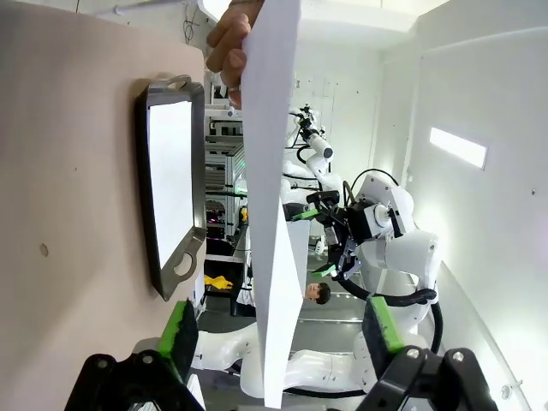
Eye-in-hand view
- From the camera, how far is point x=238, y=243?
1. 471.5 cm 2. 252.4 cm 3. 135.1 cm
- 2.
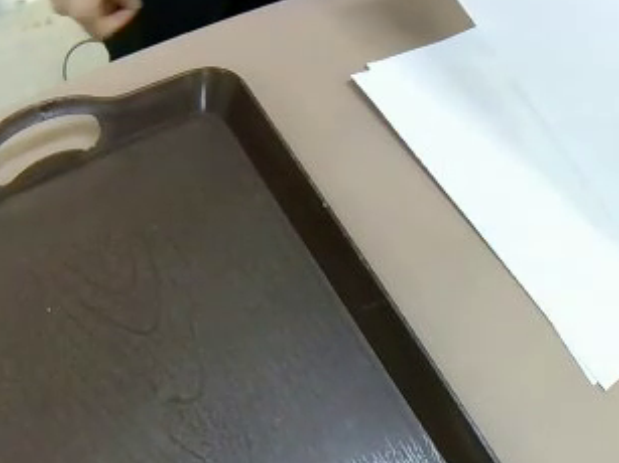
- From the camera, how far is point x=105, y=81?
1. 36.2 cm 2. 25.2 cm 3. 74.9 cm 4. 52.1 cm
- 4.
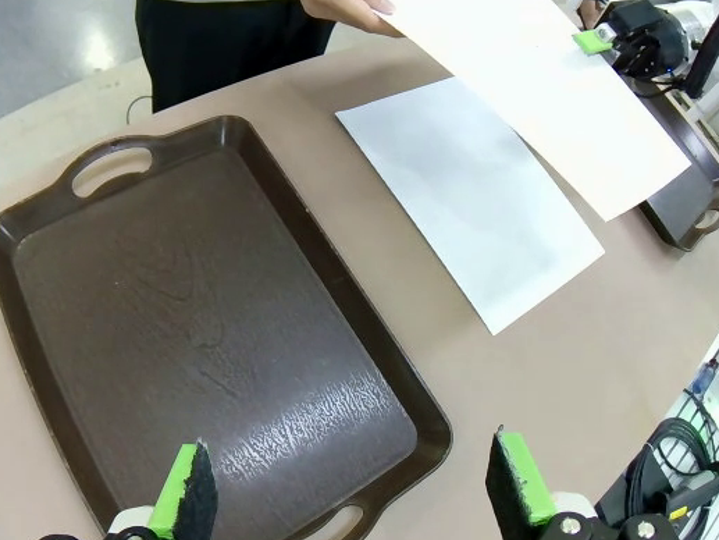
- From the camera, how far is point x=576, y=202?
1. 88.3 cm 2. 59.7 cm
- 2.
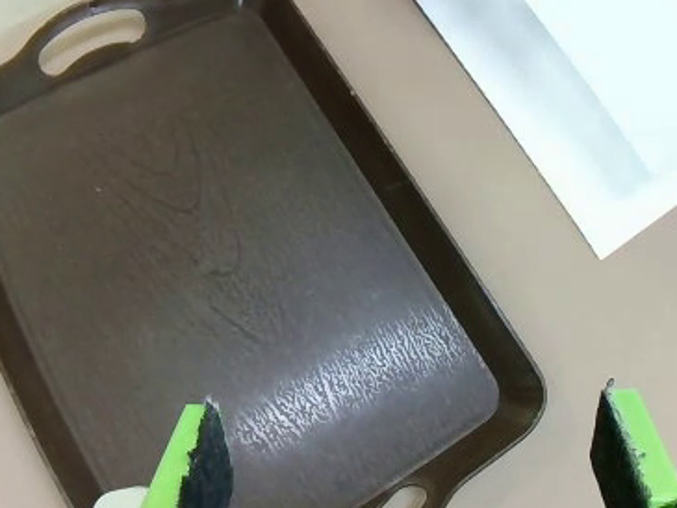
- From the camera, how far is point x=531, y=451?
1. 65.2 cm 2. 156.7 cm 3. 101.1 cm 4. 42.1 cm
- 4.
